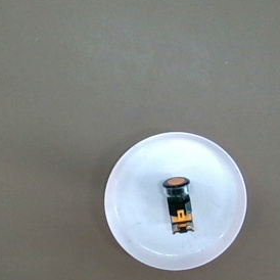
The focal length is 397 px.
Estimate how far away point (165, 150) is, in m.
0.515
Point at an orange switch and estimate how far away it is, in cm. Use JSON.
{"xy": [177, 202], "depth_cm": 49.7}
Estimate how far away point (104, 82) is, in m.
0.504
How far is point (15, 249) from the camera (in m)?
0.551
